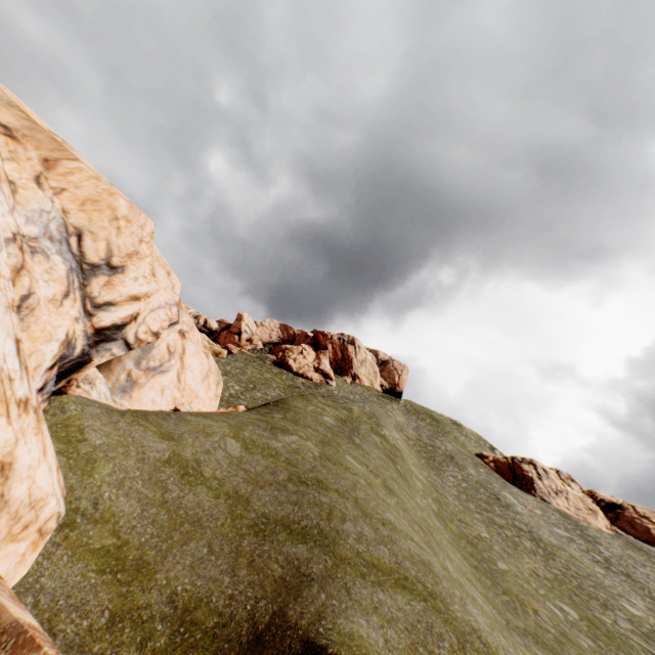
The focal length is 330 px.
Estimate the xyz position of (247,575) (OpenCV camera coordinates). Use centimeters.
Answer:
(-182, 562, 742)

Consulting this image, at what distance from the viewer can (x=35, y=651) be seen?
159 inches

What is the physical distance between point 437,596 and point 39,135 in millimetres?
17571

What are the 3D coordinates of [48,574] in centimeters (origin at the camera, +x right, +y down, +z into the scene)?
(-524, 464, 615)

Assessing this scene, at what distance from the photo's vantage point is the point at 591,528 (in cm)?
3816

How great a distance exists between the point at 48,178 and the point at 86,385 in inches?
263

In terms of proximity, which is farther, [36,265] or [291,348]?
[291,348]

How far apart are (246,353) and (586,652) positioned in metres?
56.2

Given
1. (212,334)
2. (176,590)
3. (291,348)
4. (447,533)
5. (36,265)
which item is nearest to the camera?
(176,590)

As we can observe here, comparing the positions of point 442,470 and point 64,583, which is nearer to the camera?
point 64,583

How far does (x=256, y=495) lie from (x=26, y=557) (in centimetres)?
587

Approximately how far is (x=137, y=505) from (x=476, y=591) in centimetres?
1455

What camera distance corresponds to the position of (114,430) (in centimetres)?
1052

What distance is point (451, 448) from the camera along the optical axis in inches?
1993

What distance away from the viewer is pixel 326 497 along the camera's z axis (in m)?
11.7

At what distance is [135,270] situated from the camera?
11758 millimetres

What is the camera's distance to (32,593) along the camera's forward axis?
5750 mm

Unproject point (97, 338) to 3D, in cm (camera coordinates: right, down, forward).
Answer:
(-767, 36, 1093)

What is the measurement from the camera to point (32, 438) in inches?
244

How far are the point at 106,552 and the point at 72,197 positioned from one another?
10075 millimetres

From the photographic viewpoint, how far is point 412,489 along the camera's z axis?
72.9ft

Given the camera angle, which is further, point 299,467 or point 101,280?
point 299,467

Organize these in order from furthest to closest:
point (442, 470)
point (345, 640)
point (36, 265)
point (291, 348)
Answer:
1. point (291, 348)
2. point (442, 470)
3. point (36, 265)
4. point (345, 640)
